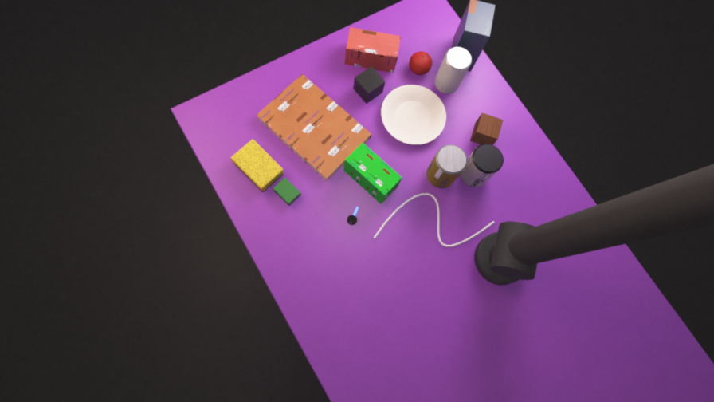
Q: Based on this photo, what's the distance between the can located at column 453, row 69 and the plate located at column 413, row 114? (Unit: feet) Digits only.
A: 0.5
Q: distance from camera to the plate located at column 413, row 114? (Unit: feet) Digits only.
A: 4.2
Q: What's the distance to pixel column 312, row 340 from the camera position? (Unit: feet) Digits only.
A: 3.6
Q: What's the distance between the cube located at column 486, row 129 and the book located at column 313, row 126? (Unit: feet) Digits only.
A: 1.4
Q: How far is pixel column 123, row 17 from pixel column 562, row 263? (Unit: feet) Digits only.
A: 7.1
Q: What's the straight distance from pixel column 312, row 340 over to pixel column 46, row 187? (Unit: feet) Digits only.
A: 5.1
